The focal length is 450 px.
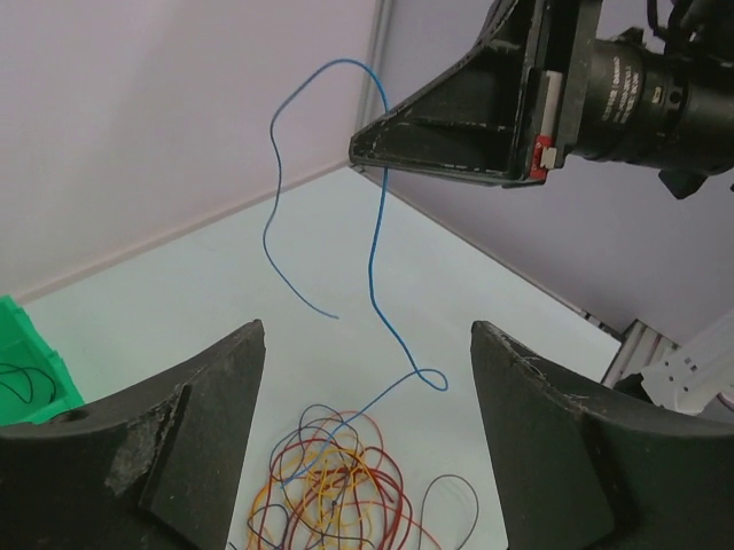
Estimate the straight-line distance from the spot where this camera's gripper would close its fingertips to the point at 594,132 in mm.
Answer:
165

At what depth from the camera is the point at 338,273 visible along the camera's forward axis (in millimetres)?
814

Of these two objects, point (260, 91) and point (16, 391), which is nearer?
point (16, 391)

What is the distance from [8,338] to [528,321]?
803 mm

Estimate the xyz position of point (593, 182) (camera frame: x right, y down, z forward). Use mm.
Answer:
(402, -173, 804)

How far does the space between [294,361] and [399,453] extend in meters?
0.200

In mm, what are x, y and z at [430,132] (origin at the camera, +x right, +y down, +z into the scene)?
(30, -74, 227)

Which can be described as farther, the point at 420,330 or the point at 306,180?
the point at 306,180

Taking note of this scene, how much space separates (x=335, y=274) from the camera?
0.812 metres

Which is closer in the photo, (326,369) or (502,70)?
(502,70)

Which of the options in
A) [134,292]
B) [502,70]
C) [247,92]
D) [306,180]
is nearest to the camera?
[502,70]

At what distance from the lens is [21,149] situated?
0.563 m

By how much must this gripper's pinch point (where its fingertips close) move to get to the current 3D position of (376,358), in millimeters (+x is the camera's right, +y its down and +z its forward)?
(11, 106, 548)

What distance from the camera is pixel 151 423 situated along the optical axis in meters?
0.074

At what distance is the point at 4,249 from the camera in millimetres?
618

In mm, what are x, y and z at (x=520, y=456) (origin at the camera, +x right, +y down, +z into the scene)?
(34, 41, 102)

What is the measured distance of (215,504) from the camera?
0.337 ft

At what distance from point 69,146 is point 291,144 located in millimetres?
423

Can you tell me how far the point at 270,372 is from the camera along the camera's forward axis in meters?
0.644

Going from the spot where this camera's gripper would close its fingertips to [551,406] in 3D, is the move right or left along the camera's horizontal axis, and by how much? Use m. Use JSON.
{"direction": "right", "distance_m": 0.036}

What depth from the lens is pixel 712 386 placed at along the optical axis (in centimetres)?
49.1

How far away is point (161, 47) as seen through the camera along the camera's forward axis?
621 millimetres

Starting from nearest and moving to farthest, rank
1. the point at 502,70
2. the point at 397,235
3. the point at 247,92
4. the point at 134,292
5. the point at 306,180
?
the point at 502,70 → the point at 134,292 → the point at 247,92 → the point at 397,235 → the point at 306,180

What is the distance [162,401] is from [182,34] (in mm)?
701

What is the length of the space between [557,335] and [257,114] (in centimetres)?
68.0

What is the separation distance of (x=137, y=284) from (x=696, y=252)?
0.926 meters

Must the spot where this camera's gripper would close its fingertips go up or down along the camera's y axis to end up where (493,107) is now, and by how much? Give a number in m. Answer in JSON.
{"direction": "up", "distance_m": 0.104}
